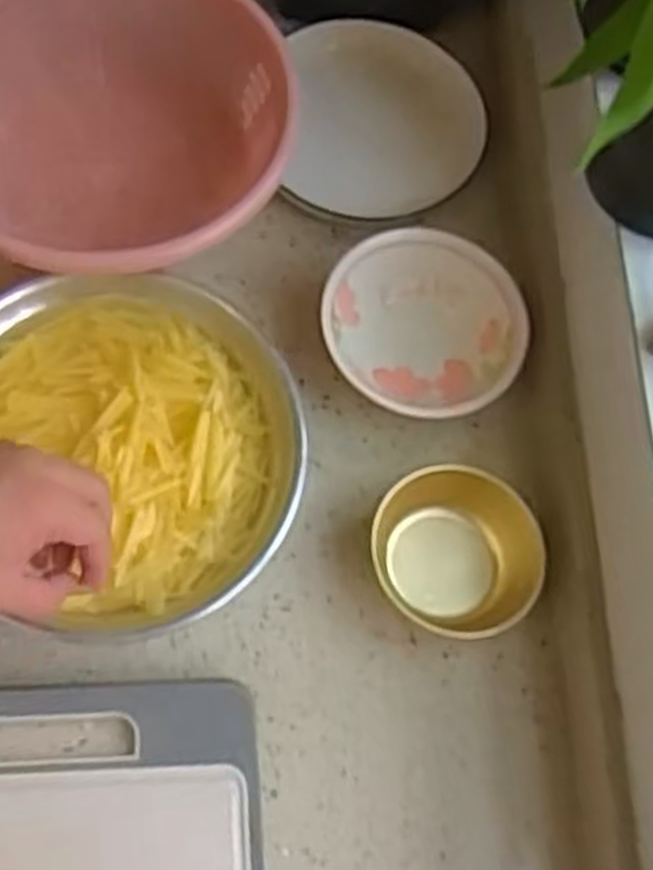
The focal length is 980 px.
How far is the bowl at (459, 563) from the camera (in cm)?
68.0
